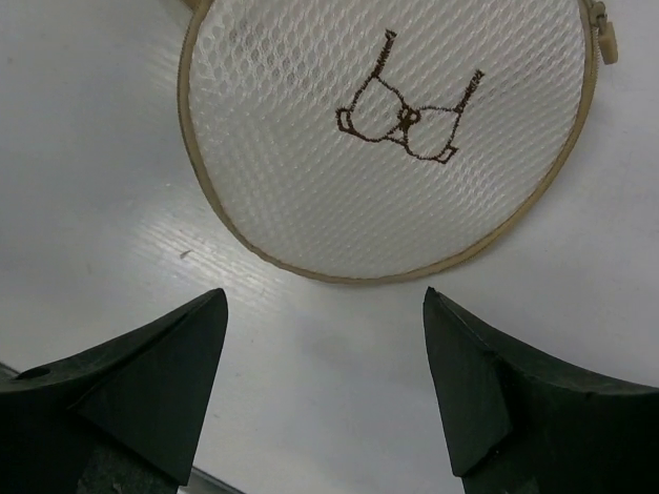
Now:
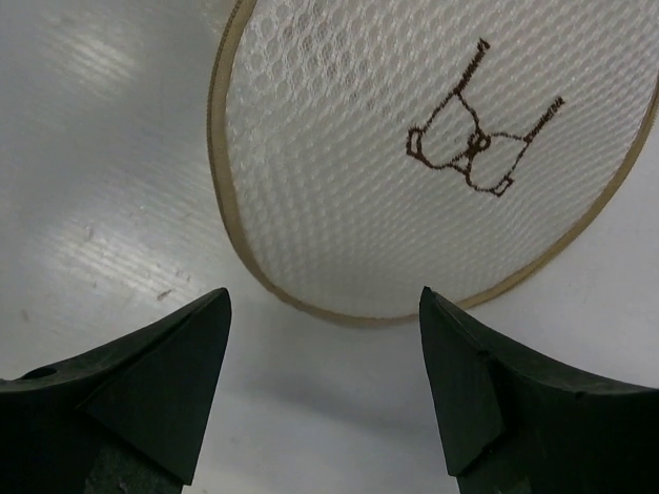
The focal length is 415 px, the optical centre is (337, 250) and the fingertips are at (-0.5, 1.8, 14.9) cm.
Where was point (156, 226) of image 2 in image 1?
[179, 199]
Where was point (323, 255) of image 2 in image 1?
[296, 221]
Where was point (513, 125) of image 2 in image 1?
[438, 99]
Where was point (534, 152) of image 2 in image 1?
[470, 122]
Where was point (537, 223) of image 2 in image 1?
[494, 188]
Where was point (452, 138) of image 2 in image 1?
[381, 114]
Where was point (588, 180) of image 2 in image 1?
[538, 144]
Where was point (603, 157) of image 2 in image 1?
[549, 121]
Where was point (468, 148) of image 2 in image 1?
[399, 122]
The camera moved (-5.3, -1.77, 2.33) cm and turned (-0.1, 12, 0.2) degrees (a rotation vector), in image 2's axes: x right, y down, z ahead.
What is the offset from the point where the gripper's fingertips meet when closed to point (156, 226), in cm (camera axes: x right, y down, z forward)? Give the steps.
Same point in image 1: (179, 199)
Lens distortion: small
With the camera's turn undone = (179, 199) rotated by (0.1, -12, -0.2) degrees = (69, 193)
Shift in x = 69 - 156 = -87 px
Pixels from centre = 69 - 337 = -268 px
Depth = (focal length * move right - pixels from centre * move ahead) / shift = (415 * (-5.3) - (-268) * 2.33) / (-87) = (-2199.5 - (-624.44)) / (-87) = -1575.06 / (-87) = 18.1 cm
Right of the camera = (x - centre x) * depth / focal length = (156 - 337) * 18.1 / 415 = -7.9 cm
Down from the camera = (y - centre y) * depth / focal length = (226 - 250) * 18.1 / 415 = -1.0 cm
From the fingertips = (right, down, depth) - fingertips = (-7.9, -1.0, 18.1) - (-0.5, 1.8, 14.9) = (-7.4, -2.8, 3.2) cm
If I closed now, would that point be between the fingertips? no
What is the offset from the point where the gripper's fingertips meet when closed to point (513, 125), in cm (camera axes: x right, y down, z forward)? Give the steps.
Same point in image 1: (438, 99)
Lens distortion: small
With the camera's turn undone = (438, 99) rotated by (0.1, -12, -0.2) degrees = (349, 102)
Shift in x = 349 - 513 = -164 px
Pixels from centre = 349 - 337 = 12 px
Depth = (focal length * move right - pixels from centre * move ahead) / shift = (415 * (-5.3) - 12 * 2.33) / (-164) = (-2199.5 - 27.96) / (-164) = -2227.46 / (-164) = 13.6 cm
Right of the camera = (x - centre x) * depth / focal length = (513 - 337) * 13.6 / 415 = 5.8 cm
Down from the camera = (y - centre y) * depth / focal length = (125 - 250) * 13.6 / 415 = -4.1 cm
From the fingertips = (right, down, depth) - fingertips = (5.8, -4.1, 13.6) - (-0.5, 1.8, 14.9) = (6.3, -5.9, -1.3) cm
If I closed now, would that point be between the fingertips? no
